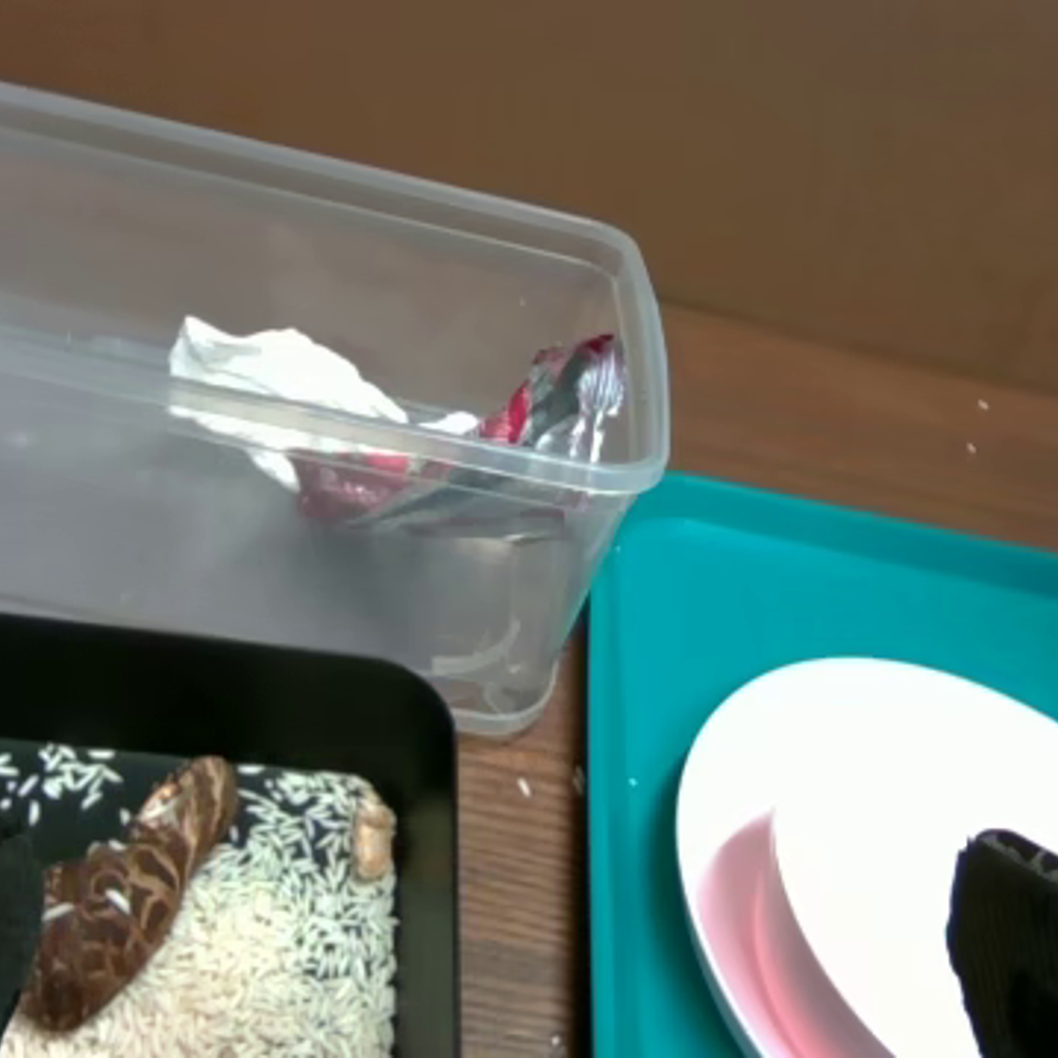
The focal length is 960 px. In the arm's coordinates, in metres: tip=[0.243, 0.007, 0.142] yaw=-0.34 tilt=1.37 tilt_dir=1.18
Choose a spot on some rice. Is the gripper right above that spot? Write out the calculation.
Rice: pixel (265, 983)
Where the gripper would land: below the picture
Offset right in the picture ≈ -0.022 m
Offset up in the picture ≈ 0.058 m
Picture right, in the arm's axes = (cos(yaw), sin(yaw)) = (cos(-0.34), sin(-0.34)) = (0.943, -0.333)
Picture up, in the arm's axes = (-sin(yaw), cos(yaw)) = (0.333, 0.943)
Move = offset right · picture right + offset up · picture up = -0.022 · (0.943, -0.333) + 0.058 · (0.333, 0.943) = (-0.001, 0.062) m
New position = tip + move = (0.243, 0.007) + (-0.001, 0.062) = (0.242, 0.069) m
Length of the move = √((-0.001)² + 0.062²) = 0.062 m
Lined up (within 0.02 m)? 0.062 ≥ 0.02, so no
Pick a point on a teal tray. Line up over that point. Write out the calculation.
Teal tray: pixel (753, 583)
Where the gripper would land: below the picture
Offset right in the picture ≈ 0.142 m
Offset up in the picture ≈ 0.244 m
Picture right, in the arm's axes = (cos(yaw), sin(yaw)) = (cos(-0.34), sin(-0.34)) = (0.943, -0.333)
Picture up, in the arm's axes = (-sin(yaw), cos(yaw)) = (0.333, 0.943)
Move = offset right · picture right + offset up · picture up = 0.142 · (0.943, -0.333) + 0.244 · (0.333, 0.943) = (0.215, 0.183) m
New position = tip + move = (0.243, 0.007) + (0.215, 0.183) = (0.458, 0.190) m
Length of the move = √(0.215² + 0.183²) = 0.282 m
Already lined up (within 0.02 m)? 0.282 ≥ 0.02, so no
